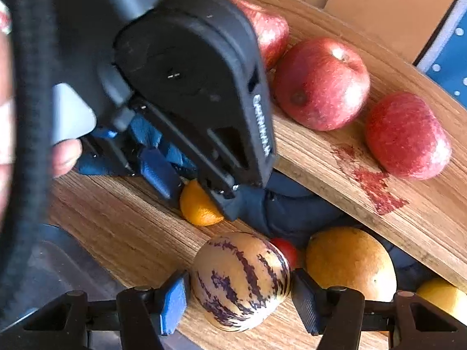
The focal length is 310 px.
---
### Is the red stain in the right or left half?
Right.

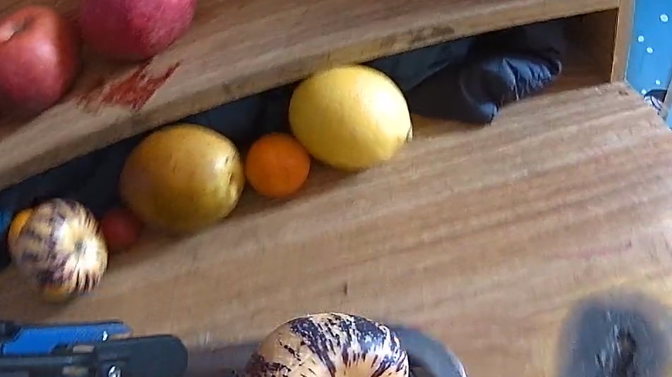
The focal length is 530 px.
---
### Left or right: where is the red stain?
Left.

